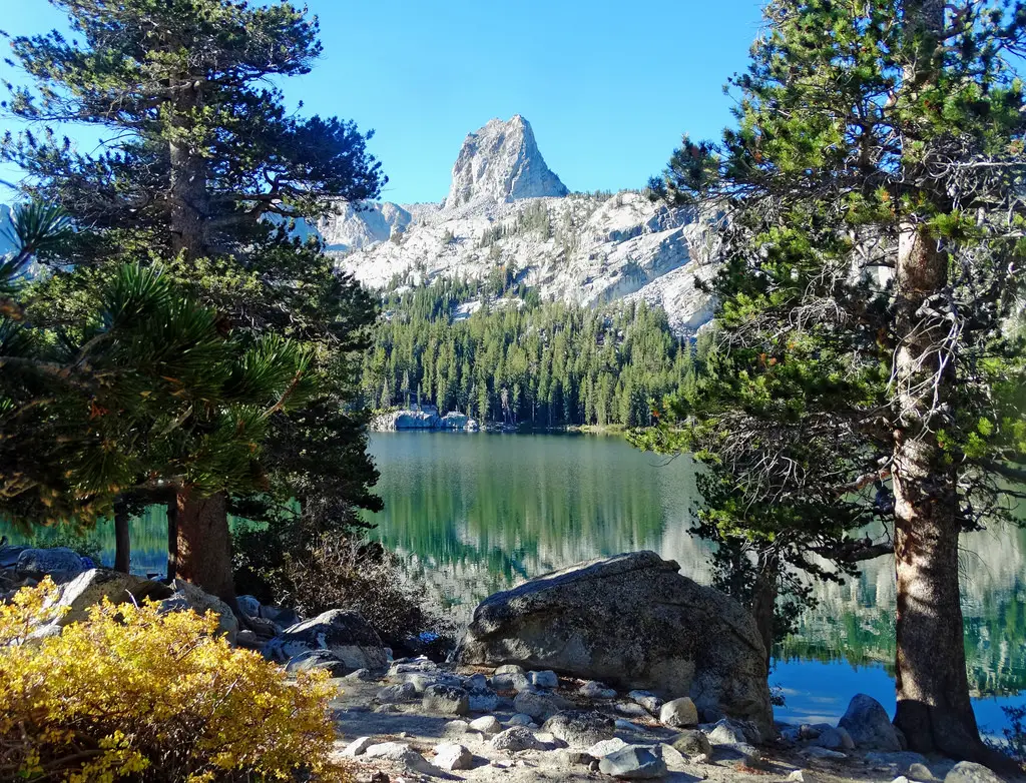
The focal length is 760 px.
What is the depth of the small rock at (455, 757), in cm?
495.3
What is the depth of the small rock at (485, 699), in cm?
664.1
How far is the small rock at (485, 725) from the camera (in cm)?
589.1
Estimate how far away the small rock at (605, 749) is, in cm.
525.8
